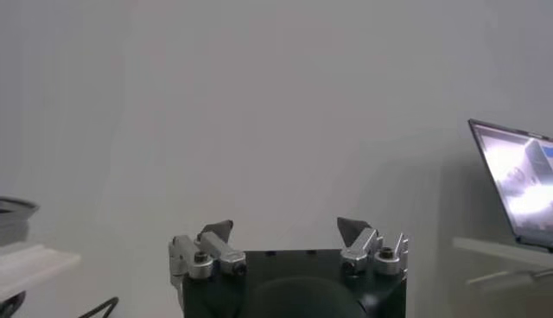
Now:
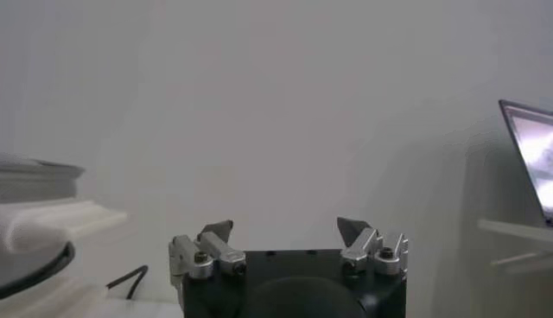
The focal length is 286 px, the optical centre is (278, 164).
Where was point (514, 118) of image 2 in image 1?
[483, 137]
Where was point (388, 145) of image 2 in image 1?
[364, 166]
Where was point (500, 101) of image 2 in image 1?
[469, 121]
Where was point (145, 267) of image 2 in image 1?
[116, 299]
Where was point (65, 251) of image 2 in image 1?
[12, 300]
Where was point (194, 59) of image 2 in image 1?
[169, 83]
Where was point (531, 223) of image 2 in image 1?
[503, 241]
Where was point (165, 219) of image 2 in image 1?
[137, 248]
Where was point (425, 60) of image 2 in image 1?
[397, 83]
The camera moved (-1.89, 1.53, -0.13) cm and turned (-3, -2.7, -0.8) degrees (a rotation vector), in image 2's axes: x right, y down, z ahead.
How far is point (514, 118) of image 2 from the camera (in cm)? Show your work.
In image 1: (483, 137)
Lens distortion: small
With the camera's turn undone = (483, 137) rotated by (3, 2.7, 0.8) degrees = (506, 124)
Shift in x = 506 − 514 = -8 px, too small to triangulate
Depth by eye ≈ 57.5 cm
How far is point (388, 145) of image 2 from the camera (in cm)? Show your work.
In image 1: (364, 166)
Lens distortion: small
With the camera's turn undone = (364, 166) rotated by (3, 2.7, 0.8) degrees = (379, 152)
Shift in x = 379 − 388 = -9 px, too small to triangulate
Depth by eye ≈ 59.5 cm
